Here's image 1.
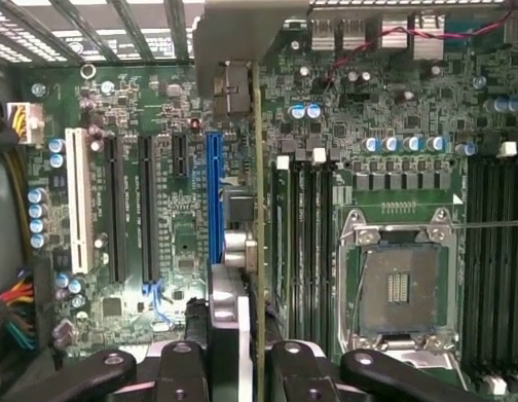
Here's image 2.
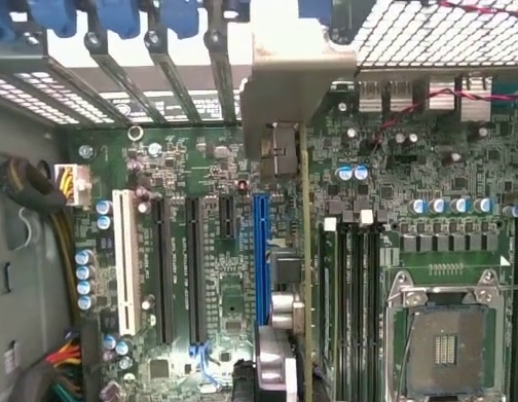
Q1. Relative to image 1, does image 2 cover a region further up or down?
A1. Up.

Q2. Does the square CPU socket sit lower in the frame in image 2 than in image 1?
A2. Yes.

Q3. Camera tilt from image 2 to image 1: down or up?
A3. Down.

